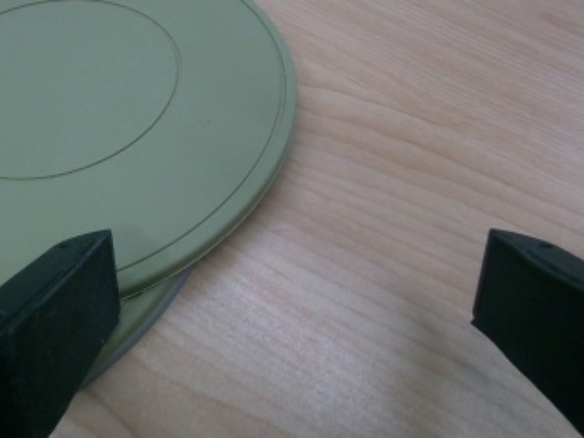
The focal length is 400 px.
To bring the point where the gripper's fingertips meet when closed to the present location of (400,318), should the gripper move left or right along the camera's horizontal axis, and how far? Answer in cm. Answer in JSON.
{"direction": "right", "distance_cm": 3.1}

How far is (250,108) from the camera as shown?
0.383 ft

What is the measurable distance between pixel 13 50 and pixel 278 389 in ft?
0.439

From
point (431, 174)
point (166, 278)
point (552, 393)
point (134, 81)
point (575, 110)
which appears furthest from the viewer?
point (575, 110)

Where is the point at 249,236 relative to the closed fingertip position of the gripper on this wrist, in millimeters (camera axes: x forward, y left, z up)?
(10, 14, 3)

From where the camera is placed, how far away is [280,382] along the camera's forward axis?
10.4 cm

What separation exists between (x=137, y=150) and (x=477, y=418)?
0.371ft

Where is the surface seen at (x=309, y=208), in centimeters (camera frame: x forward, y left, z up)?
(12.9, -0.5, 0.3)

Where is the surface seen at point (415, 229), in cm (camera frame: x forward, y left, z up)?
(12.9, -3.9, -0.3)

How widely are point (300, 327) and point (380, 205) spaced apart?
4.9 centimetres

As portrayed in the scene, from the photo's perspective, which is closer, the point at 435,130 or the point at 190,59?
the point at 190,59

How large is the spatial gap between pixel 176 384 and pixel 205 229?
0.137 feet

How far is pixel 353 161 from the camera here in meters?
0.139

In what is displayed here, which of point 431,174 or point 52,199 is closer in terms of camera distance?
point 52,199

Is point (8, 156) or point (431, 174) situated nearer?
point (8, 156)

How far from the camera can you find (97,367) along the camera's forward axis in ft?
0.316

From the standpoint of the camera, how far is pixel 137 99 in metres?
0.113

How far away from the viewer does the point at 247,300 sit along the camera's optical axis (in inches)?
4.45

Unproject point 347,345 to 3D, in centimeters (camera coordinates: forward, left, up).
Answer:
(11.0, -1.5, -3.5)

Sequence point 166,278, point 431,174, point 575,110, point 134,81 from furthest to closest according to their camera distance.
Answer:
1. point 575,110
2. point 431,174
3. point 134,81
4. point 166,278

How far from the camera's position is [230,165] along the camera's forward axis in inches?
4.12

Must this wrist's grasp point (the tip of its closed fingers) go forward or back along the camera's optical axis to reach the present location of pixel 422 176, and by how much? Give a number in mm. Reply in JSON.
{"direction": "forward", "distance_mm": 27}

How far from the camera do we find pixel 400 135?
5.79 inches

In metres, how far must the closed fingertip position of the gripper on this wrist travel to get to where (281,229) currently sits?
0.014

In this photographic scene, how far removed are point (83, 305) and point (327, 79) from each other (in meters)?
0.124

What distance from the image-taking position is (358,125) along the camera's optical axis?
0.485 feet
